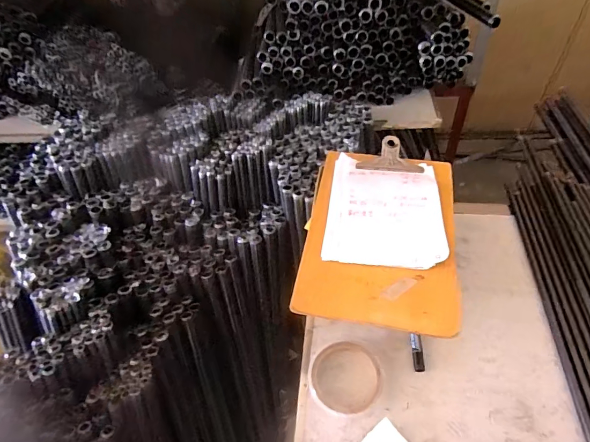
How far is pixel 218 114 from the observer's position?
0.838m

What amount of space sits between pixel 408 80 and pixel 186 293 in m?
0.653

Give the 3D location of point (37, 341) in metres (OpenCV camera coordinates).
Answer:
(-0.413, 0.194, 0.635)

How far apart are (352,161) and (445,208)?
15.7cm

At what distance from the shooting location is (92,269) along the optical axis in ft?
2.372

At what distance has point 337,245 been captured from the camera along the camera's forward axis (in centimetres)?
51.4

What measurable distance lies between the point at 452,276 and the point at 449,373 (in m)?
0.138

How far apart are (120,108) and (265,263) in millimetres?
511

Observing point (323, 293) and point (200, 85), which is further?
point (200, 85)

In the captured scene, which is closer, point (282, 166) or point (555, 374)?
point (555, 374)

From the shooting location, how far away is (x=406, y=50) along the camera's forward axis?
2.709 feet

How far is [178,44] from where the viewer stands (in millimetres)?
1022

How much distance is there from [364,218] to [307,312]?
158 millimetres

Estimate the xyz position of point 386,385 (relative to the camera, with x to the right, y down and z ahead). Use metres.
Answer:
(0.119, 0.212, 0.500)

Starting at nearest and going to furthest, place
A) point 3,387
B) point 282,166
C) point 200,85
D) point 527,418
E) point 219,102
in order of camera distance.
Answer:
point 527,418 < point 3,387 < point 282,166 < point 219,102 < point 200,85

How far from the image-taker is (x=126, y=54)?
33.43 inches

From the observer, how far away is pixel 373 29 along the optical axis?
0.791 metres

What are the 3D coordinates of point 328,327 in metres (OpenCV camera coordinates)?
(0.049, 0.155, 0.565)

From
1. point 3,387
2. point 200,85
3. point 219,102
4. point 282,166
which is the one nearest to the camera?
point 3,387

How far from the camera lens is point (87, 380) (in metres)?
0.607

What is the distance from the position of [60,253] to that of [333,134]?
1.888 feet

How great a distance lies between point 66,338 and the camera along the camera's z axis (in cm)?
63.0

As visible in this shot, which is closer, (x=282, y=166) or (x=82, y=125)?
(x=282, y=166)
